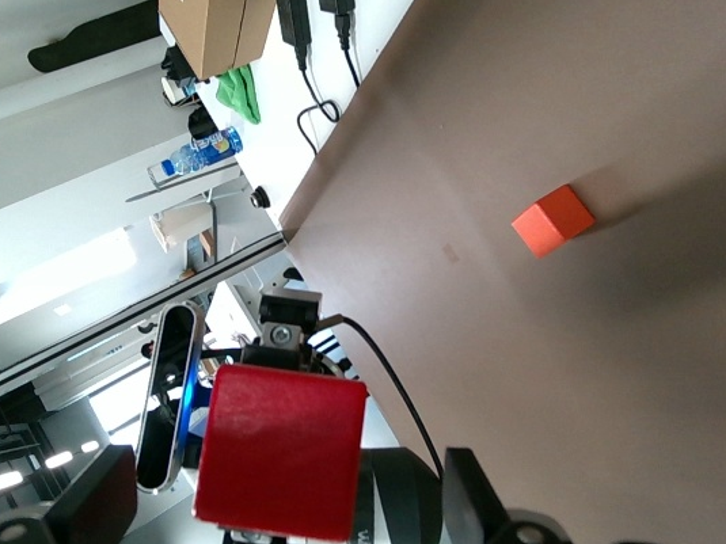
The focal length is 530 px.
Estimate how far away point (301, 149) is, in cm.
105.8
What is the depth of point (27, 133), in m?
2.316
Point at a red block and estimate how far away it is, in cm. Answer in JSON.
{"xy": [558, 217], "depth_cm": 52.1}
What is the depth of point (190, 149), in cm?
130.1
